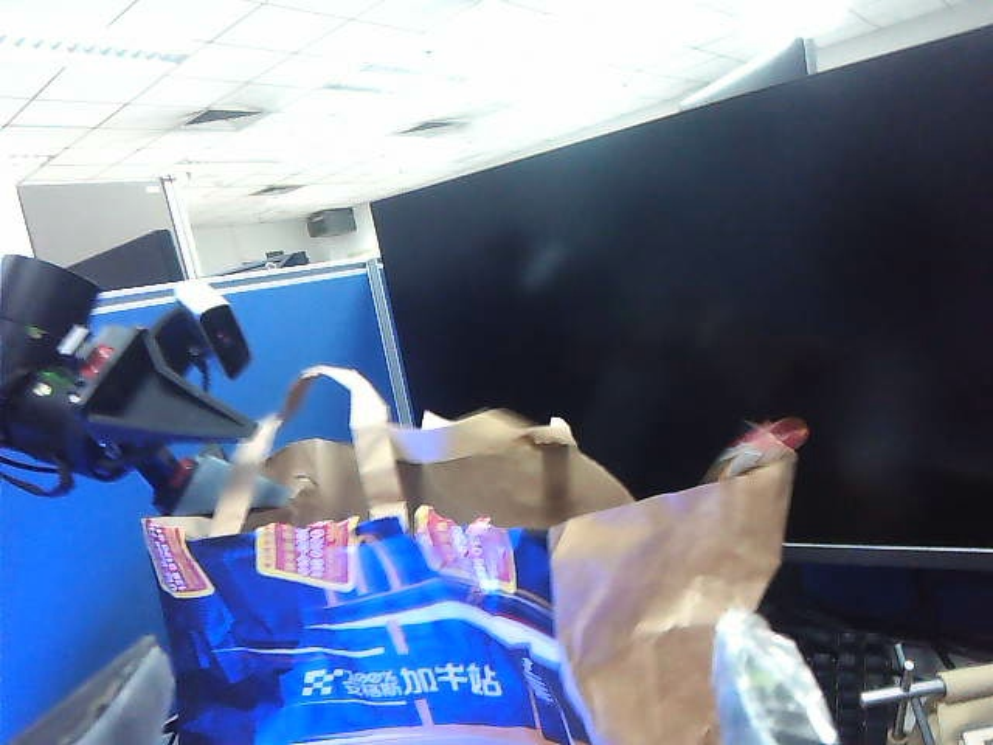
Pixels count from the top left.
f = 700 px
Question: Forward gap along the approach axis between gripper tips and the bag at 467,623, in cm? Number only.
Answer: 18.1

